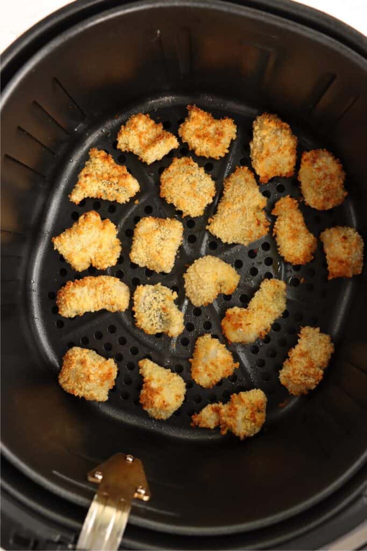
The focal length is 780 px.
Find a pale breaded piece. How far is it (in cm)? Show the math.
Location: (239, 210)
Edge pixels: (236, 242), (245, 166)
Size in the image = √((245 − 236)² + (242 − 166)²) = 77 px
Physical size ≈ 5.3 cm
Depth = focal length × physical size ÷ size in the image = 780 × 5.3 ÷ 77 = 53.7 cm
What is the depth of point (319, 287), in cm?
54.3
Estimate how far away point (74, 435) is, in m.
0.518
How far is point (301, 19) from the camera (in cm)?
46.4
